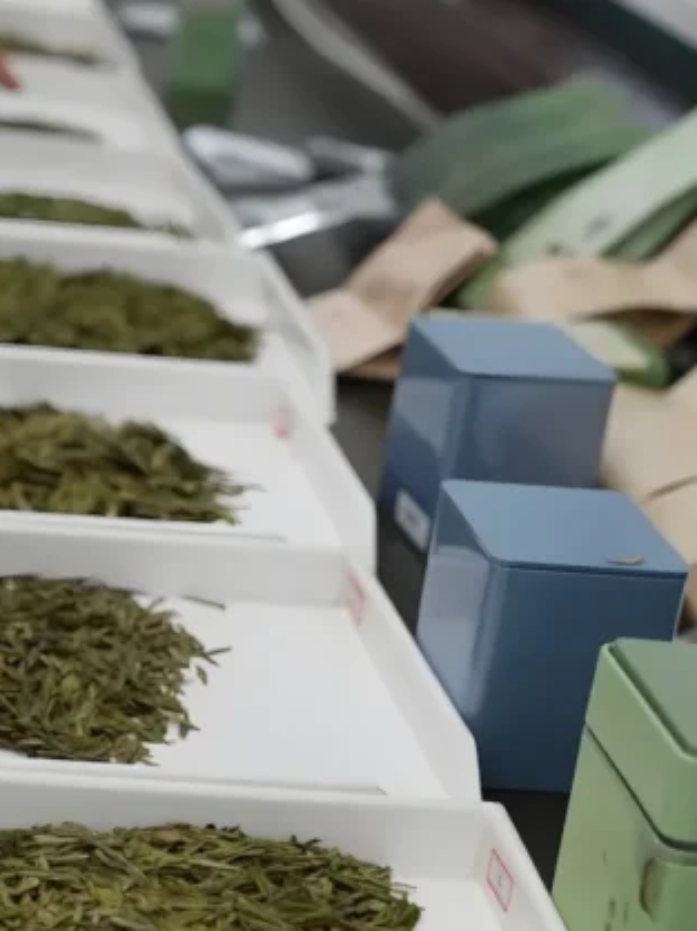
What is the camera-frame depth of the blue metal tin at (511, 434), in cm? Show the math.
Edges: (423, 314), (423, 554)
True size parallel to the image plane ~ 20.3 cm
Size in the image = 554 - 314 = 240 px
Focal length ~ 2190 px
Distance from the camera = focal length * true size / size in the image = 2190 * 20.3 / 240 = 185.2 cm
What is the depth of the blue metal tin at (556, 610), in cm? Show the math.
Edges: (550, 486), (550, 792)
True size parallel to the image plane ~ 20.8 cm
Size in the image = 792 - 486 = 306 px
Distance from the camera = focal length * true size / size in the image = 2190 * 20.8 / 306 = 148.9 cm
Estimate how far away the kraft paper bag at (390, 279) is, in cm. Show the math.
Edges: (458, 216), (332, 367)
True size parallel to the image plane ~ 21.0 cm
Size in the image = sqrt((458 - 332)**2 + (367 - 216)**2) = 197 px
Distance from the camera = focal length * true size / size in the image = 2190 * 21.0 / 197 = 233.5 cm
